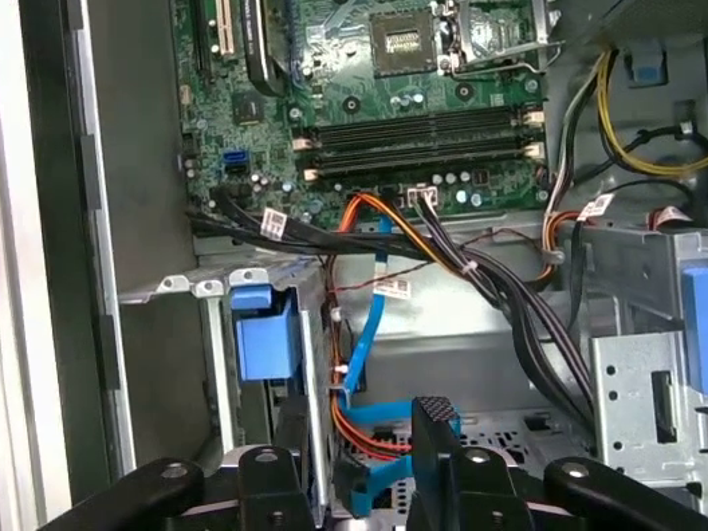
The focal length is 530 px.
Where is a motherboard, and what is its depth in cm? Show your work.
Pixel: (360, 51)
Endpoints: (179, 60), (540, 45)
Span in pixels = sqrt((540 - 179)**2 + (60 - 45)**2) = 361 px
Real span ~ 24.1 cm
Depth = focal length * real span / span in pixels = 530 * 24.1 / 361 = 35.4 cm
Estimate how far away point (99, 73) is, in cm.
25.0
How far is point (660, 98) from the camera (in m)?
0.349
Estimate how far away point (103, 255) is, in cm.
22.4
